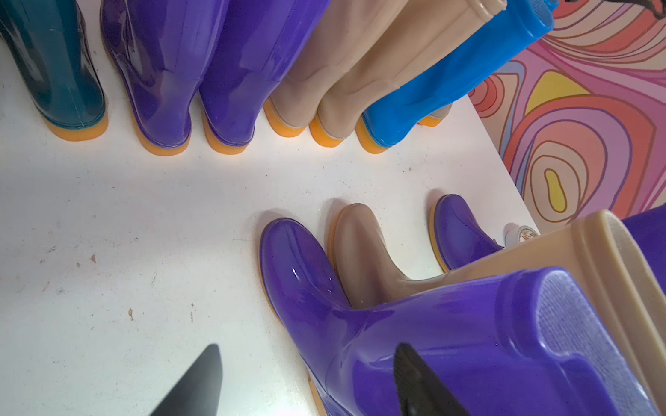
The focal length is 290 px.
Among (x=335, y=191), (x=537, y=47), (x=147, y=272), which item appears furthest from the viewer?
(x=537, y=47)

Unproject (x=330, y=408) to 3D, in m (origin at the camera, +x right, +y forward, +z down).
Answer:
(-0.004, 0.295, 0.189)

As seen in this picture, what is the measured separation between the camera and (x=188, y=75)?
8.60 inches

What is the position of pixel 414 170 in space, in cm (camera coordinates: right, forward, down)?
(15.1, 55.7, -6.8)

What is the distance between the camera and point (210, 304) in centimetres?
30.6

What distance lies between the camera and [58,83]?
8.70 inches

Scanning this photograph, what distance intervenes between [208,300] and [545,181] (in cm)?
76.3

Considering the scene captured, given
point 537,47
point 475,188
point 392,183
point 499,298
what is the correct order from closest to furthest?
point 499,298 < point 392,183 < point 475,188 < point 537,47

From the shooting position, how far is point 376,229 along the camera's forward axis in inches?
15.63

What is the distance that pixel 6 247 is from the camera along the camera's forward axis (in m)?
0.234

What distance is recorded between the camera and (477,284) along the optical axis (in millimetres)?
163

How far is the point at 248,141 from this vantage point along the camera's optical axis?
36.5 cm

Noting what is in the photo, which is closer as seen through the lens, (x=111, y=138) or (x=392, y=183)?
(x=111, y=138)

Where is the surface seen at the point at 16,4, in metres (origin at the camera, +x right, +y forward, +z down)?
(-0.197, 0.157, -0.119)

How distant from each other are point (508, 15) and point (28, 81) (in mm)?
465

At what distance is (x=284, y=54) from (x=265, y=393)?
1.035 feet

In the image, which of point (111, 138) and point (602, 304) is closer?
point (602, 304)

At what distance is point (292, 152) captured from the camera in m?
0.429

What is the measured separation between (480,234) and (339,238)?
0.249 metres

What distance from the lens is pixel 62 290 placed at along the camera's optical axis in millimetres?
246

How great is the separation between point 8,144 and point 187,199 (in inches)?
6.85

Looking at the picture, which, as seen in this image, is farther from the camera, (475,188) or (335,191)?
(475,188)

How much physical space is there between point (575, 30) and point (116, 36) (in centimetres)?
82.2
